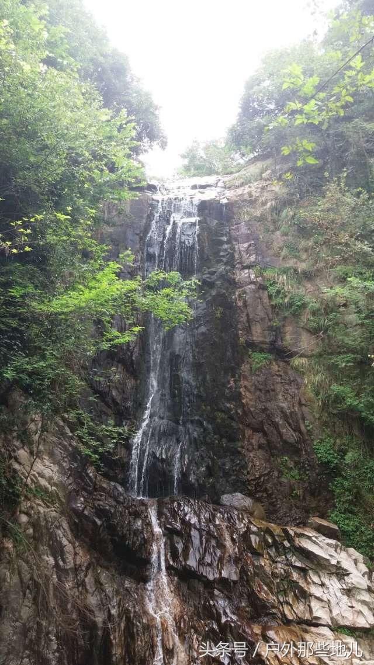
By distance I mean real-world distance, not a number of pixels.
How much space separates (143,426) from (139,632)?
15.3 ft

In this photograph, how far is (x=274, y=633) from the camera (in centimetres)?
572

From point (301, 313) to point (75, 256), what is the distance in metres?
6.73

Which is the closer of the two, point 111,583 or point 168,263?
point 111,583

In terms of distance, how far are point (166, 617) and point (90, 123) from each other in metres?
10.5

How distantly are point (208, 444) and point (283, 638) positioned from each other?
4339 millimetres

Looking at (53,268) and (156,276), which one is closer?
(53,268)

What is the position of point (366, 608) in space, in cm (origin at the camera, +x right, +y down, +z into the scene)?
(316, 484, 618)

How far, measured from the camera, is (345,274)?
10.6m

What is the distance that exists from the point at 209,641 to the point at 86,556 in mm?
2416

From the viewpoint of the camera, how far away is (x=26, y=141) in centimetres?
612

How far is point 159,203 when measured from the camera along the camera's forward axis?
49.8ft

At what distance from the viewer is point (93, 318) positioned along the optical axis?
262 inches

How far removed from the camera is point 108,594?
5.57 m

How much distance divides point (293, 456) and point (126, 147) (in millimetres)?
9231

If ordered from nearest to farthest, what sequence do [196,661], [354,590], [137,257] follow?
[196,661], [354,590], [137,257]

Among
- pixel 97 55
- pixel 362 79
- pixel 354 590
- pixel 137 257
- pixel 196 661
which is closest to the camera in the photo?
pixel 362 79

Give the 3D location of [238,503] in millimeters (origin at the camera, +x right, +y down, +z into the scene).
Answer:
(1156, 3863, 7953)

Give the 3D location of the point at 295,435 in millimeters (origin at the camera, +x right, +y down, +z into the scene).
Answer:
(2727, 2581, 8805)

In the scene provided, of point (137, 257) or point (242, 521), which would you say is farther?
point (137, 257)

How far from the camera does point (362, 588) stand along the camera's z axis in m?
6.42

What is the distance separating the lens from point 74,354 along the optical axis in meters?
6.49

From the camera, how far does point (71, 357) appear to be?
6.68 meters
